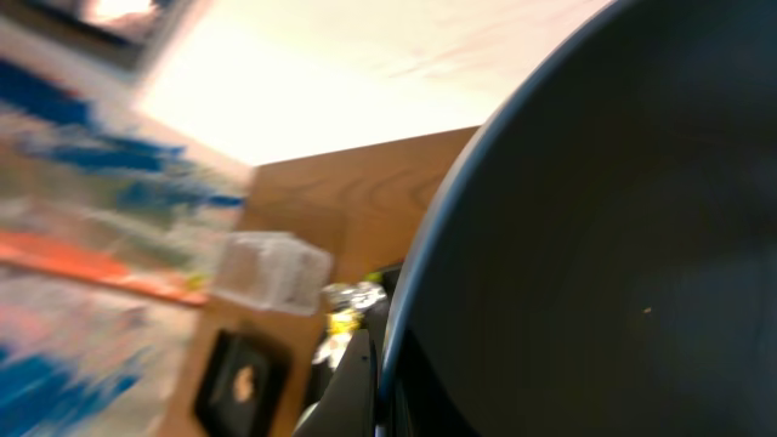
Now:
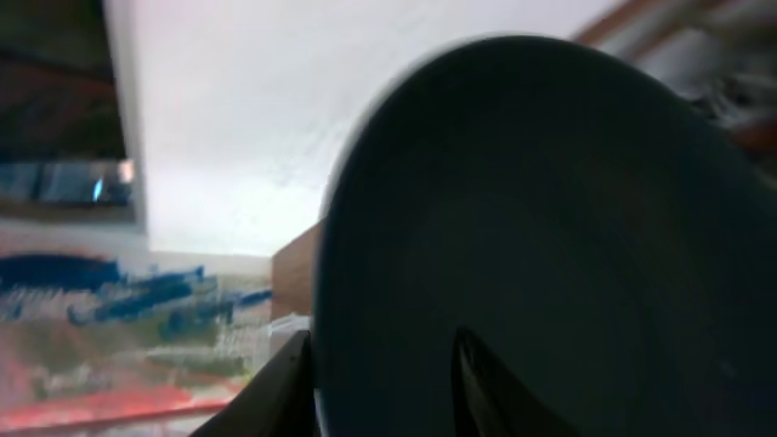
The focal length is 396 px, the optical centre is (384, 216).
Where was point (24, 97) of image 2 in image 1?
out of view
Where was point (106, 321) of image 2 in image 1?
[60, 163]
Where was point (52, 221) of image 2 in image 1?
[30, 29]
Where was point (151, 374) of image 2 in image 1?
[91, 236]
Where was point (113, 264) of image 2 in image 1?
[83, 106]
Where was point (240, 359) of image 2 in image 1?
[189, 256]
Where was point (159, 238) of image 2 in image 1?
[151, 100]
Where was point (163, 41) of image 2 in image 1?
out of view
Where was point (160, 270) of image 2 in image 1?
[138, 133]
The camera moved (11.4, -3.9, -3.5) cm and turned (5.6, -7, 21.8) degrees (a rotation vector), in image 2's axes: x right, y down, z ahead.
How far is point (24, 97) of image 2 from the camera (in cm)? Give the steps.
Match in image 1: out of view, so can't triangulate
Depth ~ 106.9 cm
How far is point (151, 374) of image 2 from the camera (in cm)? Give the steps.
Match in image 1: (91, 236)
Lens distortion: small
Corrected for the turn = (91, 236) rotated by (-5.6, 7, -21.8) degrees = (187, 365)
Disparity in x = 187 - 151 = 36 px
Pixels from centre = 187 - 384 = -197 px
Depth = (focal length * move right - pixels from centre * move ahead) / disparity = (396 * 11.4 - (-197) * (-3.5)) / 36 = (4514.4 - 689.5) / 36 = 3824.9 / 36 = 106.2 cm
